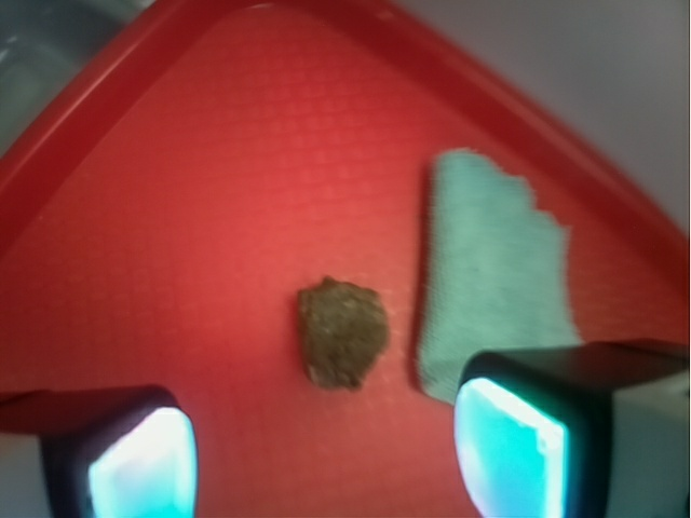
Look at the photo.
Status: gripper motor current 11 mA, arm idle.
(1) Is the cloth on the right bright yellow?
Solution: No, it's pale green.
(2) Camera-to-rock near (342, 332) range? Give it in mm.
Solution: 122 millimeters.
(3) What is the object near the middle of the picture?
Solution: It looks like a small, rough brown rock.
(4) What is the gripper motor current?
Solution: 11 mA
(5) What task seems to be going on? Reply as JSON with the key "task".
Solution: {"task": "reaching to pick up an object from a tray"}
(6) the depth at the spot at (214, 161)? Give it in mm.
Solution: 132 millimeters.
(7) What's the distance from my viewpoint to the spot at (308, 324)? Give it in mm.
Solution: 123 millimeters.
